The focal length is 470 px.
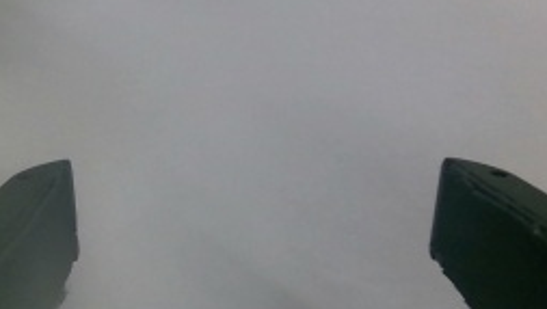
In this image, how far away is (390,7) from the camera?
254 mm

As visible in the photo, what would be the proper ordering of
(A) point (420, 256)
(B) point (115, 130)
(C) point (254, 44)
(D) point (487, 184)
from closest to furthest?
(D) point (487, 184)
(A) point (420, 256)
(B) point (115, 130)
(C) point (254, 44)

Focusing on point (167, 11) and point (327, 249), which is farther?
point (167, 11)

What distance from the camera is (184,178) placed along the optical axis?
0.183 m

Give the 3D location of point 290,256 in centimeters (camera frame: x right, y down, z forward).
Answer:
(0.5, 3.5, 16.3)

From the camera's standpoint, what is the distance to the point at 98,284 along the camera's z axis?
15.4cm

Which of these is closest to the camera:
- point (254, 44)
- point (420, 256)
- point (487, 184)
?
point (487, 184)

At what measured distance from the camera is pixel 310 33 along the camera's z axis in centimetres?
24.0

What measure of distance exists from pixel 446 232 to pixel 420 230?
7.7cm

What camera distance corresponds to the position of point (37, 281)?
7.3 centimetres

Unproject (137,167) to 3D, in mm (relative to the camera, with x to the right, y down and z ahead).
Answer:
(-55, 5, 186)

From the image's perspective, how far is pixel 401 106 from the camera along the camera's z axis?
8.22 inches

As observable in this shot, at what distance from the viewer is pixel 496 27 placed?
244 mm

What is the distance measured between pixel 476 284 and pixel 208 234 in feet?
0.323

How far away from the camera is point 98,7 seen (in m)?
0.256

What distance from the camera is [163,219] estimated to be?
17.1 centimetres

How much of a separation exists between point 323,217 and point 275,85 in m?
0.071

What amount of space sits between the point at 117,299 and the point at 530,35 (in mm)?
221

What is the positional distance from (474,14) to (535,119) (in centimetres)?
7.3

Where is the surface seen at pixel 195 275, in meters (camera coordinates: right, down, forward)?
(-0.027, 0.041, 0.157)

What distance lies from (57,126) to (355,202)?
0.430 feet

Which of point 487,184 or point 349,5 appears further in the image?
point 349,5

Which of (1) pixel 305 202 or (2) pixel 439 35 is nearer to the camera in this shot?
(1) pixel 305 202
